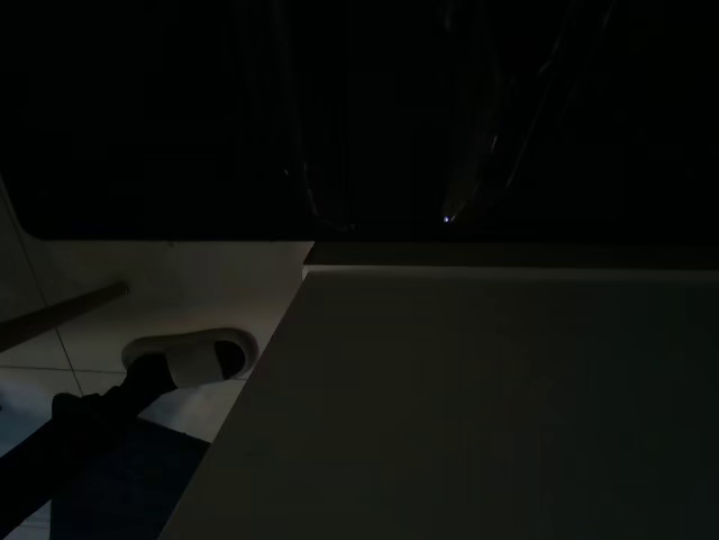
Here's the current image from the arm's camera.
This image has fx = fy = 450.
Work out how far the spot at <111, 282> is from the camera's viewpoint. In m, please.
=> 0.809
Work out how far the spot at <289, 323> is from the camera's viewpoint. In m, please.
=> 0.496
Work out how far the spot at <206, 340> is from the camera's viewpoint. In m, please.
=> 0.799
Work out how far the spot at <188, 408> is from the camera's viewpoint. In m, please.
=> 0.900
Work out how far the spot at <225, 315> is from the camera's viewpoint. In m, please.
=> 0.799
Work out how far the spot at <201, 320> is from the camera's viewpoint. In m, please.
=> 0.811
